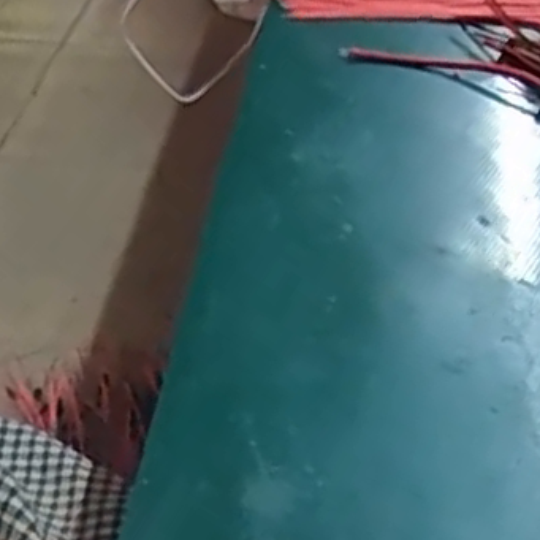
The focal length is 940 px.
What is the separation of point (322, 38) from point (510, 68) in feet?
0.261

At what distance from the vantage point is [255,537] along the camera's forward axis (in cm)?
22.2

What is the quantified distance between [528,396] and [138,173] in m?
1.615

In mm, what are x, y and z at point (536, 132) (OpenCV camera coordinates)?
(98, -51, 344)

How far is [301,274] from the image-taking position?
0.946 feet

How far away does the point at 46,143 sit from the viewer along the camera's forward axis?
1905mm

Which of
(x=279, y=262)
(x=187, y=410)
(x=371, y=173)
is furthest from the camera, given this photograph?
(x=371, y=173)

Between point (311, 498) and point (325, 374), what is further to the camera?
point (325, 374)

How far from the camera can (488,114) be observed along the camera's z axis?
358 millimetres

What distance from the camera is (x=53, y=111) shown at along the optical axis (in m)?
1.878

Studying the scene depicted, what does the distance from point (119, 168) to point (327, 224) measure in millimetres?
1585

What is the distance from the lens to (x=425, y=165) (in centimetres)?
32.6

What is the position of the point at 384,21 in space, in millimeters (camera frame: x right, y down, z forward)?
(50, -110, 411)

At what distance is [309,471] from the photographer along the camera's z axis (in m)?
0.235

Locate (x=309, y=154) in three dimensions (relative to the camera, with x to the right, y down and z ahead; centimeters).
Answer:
(1.4, -4.1, 33.3)

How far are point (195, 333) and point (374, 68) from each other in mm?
164

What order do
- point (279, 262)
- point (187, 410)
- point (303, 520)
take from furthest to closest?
1. point (279, 262)
2. point (187, 410)
3. point (303, 520)

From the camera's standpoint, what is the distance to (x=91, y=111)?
1840 millimetres

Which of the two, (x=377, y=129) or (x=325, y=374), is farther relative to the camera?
(x=377, y=129)

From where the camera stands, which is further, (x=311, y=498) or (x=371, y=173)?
(x=371, y=173)

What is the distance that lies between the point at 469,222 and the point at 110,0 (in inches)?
69.48

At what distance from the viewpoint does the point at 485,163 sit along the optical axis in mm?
326

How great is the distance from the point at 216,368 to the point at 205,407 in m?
0.013
